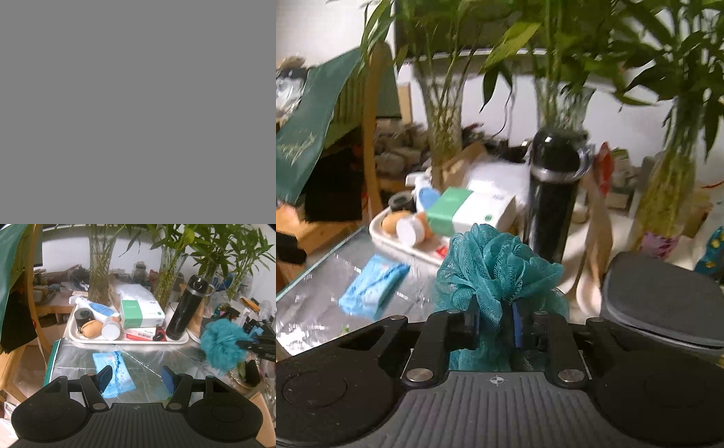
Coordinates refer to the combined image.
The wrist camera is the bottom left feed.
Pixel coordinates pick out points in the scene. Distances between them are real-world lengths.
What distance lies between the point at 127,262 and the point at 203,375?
0.883 m

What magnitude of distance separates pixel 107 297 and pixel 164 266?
0.801 feet

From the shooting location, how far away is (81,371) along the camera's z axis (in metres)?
0.300

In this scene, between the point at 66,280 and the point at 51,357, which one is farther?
the point at 66,280

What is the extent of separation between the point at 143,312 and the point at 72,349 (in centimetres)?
24.3

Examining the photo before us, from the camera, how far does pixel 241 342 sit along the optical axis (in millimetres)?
202

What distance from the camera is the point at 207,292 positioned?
327mm

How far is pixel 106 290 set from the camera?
1.465 feet

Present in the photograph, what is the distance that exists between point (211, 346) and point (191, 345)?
0.213 meters

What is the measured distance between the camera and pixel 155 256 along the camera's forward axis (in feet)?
2.718

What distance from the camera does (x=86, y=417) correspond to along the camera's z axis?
0.164 ft

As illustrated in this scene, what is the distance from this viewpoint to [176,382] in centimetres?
10.0

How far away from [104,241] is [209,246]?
39.1 centimetres

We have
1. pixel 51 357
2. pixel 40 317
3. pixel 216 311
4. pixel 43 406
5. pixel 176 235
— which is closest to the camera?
pixel 43 406

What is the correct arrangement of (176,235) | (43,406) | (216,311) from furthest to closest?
(216,311), (176,235), (43,406)

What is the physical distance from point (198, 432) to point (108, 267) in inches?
19.58

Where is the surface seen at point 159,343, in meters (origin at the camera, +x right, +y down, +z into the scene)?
(0.072, 0.014, 0.412)

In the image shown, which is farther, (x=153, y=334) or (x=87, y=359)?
(x=153, y=334)

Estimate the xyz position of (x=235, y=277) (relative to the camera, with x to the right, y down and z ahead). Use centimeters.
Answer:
(56.9, -35.7, 50.8)

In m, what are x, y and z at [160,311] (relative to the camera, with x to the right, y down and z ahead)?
(0.076, -0.088, 0.401)

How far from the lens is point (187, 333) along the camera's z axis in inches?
19.65

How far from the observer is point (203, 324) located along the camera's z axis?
0.465 meters

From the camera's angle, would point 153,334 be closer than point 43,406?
No
